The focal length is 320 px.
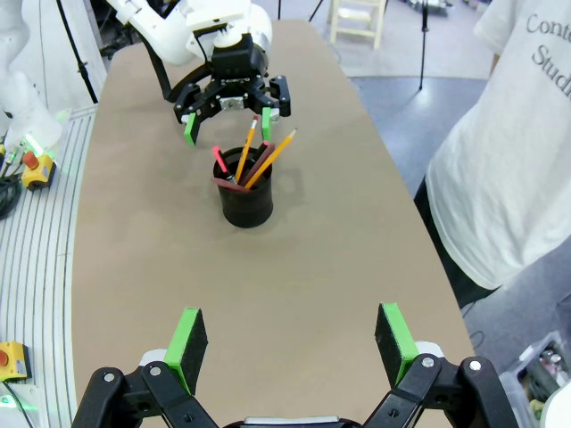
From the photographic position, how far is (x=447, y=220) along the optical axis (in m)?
0.625

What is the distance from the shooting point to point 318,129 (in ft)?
2.039

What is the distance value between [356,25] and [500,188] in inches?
112.56

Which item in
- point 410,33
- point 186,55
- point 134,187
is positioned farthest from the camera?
point 410,33

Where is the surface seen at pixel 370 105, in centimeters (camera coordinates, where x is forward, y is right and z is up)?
(209.7, 59.2, 80.0)

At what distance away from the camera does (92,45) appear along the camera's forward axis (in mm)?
1591

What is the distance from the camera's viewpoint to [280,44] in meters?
0.787

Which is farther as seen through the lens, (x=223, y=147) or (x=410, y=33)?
(x=410, y=33)

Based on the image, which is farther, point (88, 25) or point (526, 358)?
point (88, 25)

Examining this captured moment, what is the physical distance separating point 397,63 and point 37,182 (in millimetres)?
2627

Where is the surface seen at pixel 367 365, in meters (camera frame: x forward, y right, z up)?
(0.406, 0.113, -0.197)

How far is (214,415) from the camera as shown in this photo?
369 mm

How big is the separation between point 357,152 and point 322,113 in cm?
12.3

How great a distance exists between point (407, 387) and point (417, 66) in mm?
2893

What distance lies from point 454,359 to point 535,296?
1522 mm

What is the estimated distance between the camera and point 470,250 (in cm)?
58.1

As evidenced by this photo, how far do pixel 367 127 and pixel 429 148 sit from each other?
1517mm

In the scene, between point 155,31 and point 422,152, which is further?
point 422,152

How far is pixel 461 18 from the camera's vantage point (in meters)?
3.178

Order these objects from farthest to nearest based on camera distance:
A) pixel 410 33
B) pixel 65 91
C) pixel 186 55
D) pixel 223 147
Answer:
pixel 410 33 > pixel 65 91 > pixel 223 147 > pixel 186 55

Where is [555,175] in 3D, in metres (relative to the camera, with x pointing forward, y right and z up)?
(0.367, 0.411, 0.070)

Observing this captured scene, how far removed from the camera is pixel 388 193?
0.549 metres

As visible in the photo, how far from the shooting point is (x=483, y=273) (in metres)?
0.581
